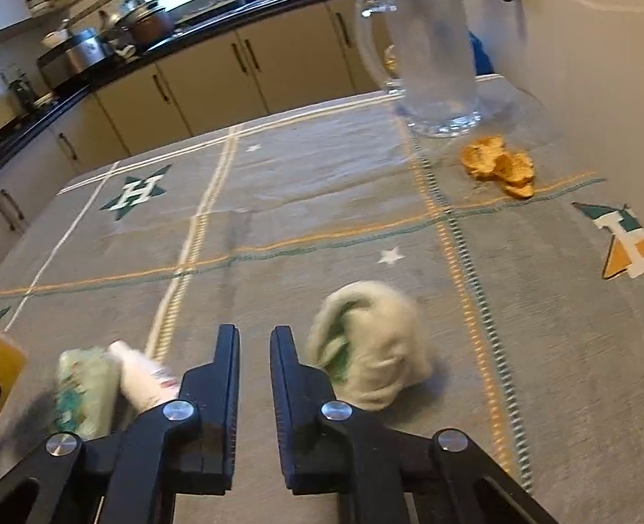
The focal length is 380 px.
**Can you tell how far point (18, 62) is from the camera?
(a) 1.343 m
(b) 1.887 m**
(a)

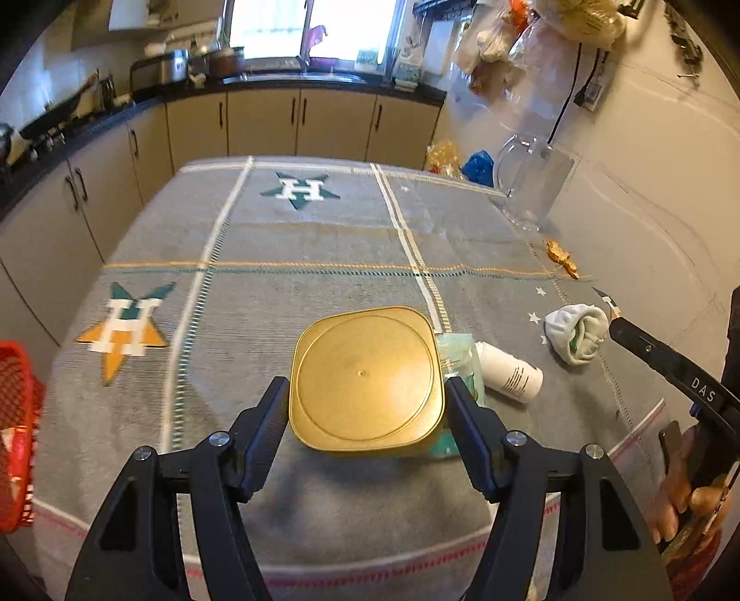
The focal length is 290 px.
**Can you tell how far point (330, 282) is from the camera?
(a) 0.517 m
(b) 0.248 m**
(b)

